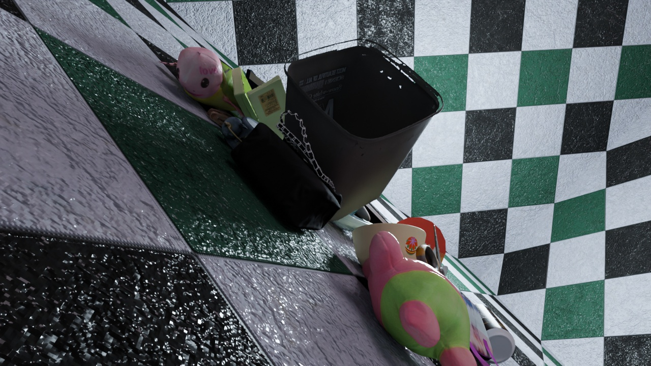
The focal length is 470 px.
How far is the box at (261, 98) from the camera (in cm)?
88.1
